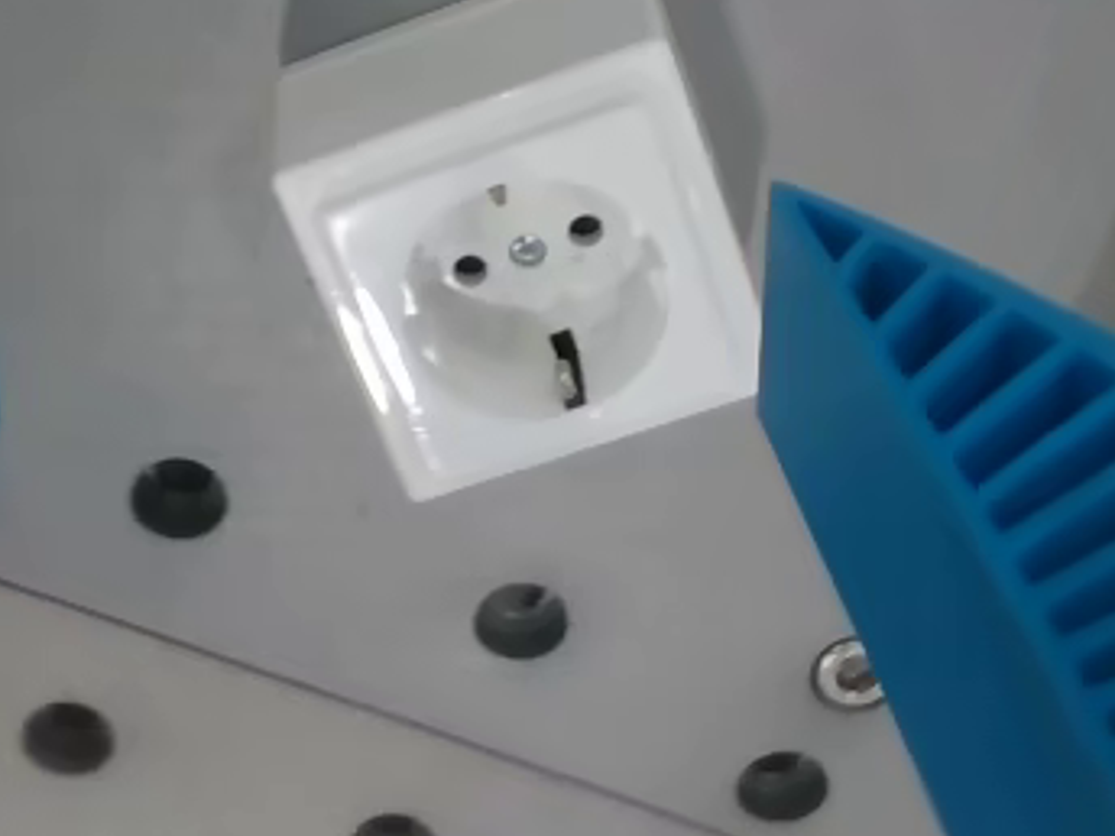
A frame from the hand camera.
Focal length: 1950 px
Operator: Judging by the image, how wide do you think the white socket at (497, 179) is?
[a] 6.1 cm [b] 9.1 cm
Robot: [a]
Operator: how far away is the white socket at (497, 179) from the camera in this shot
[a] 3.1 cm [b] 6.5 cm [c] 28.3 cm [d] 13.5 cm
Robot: [c]
